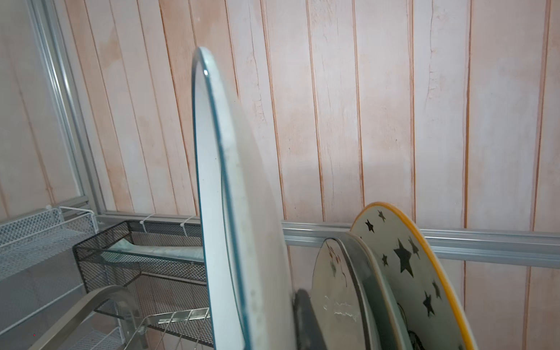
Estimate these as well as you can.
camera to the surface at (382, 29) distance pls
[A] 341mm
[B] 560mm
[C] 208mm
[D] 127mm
A
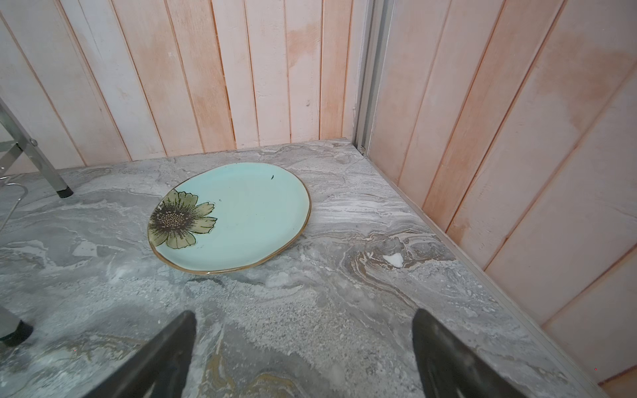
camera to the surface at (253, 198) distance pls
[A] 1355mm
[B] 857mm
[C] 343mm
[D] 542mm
C
